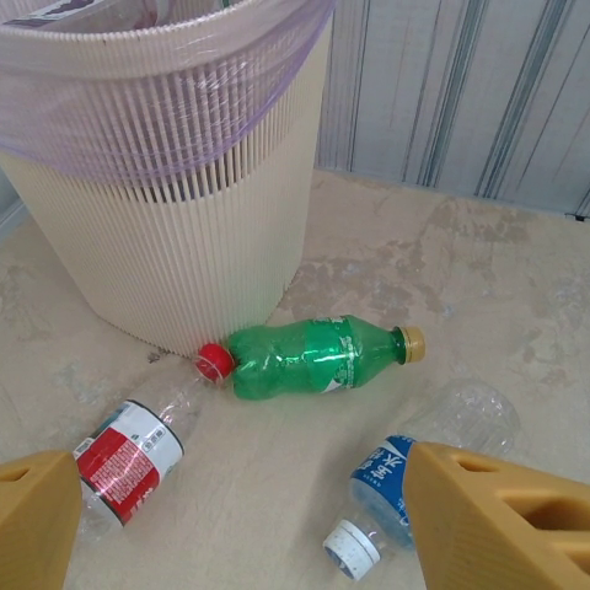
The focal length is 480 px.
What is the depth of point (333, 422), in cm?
39.9
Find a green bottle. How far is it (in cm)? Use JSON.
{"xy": [318, 355], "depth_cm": 37.8}
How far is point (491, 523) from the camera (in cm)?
6.3
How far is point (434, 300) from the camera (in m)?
0.469
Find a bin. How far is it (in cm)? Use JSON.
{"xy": [155, 148], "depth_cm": 26.2}
